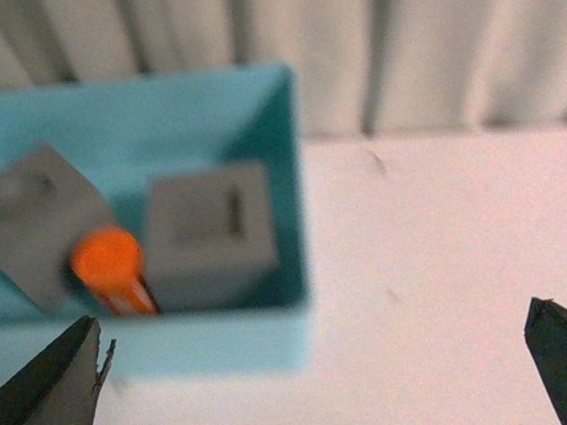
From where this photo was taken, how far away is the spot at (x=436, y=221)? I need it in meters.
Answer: 0.46 meters.
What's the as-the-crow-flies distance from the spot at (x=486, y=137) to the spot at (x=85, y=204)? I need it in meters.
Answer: 0.37 meters.
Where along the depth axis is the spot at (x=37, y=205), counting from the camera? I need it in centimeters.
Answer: 39 centimeters.
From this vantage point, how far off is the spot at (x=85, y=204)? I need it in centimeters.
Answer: 39 centimeters.
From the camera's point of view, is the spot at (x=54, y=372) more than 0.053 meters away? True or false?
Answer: True.
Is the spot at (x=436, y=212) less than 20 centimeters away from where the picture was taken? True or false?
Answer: False.
